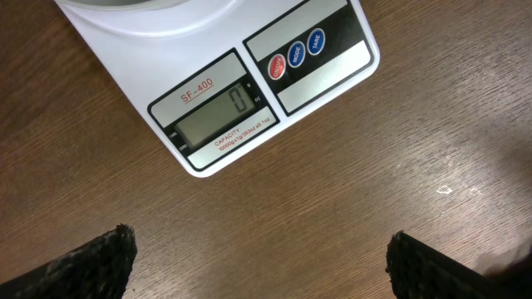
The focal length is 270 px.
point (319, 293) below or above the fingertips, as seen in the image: below
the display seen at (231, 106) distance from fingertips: 105 millimeters
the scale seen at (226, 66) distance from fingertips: 115 millimeters
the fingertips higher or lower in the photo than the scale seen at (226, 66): lower
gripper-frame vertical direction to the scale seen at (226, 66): up
